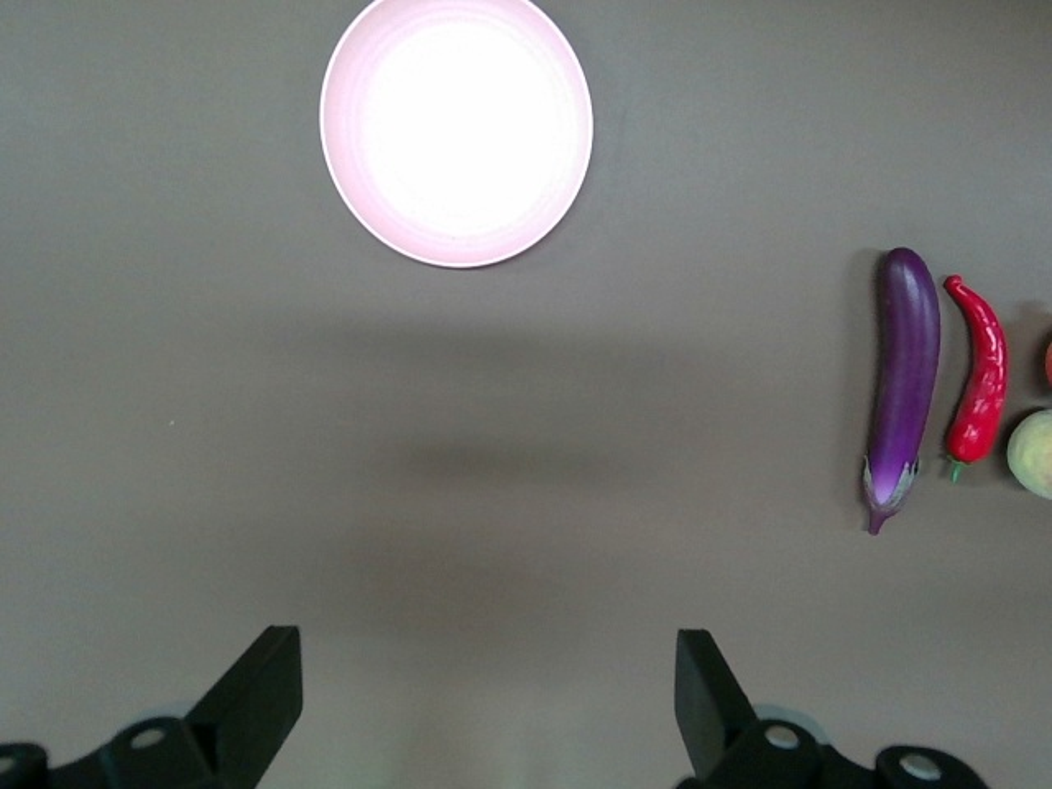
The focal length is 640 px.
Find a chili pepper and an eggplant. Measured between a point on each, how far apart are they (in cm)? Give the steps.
Chili pepper: pixel (973, 431), depth ≈ 53.5 cm
Eggplant: pixel (904, 278), depth ≈ 49.4 cm
Offset across the image ≈ 14.7 cm
Depth offset = 53.5 - 49.4 = 4.1 cm
Total distance = √(offset across the image² + depth offset²) = √(14.7² + 4.1²) = 15.3 cm
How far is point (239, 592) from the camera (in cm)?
58.1
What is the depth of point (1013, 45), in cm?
47.7
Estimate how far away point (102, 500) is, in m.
0.554
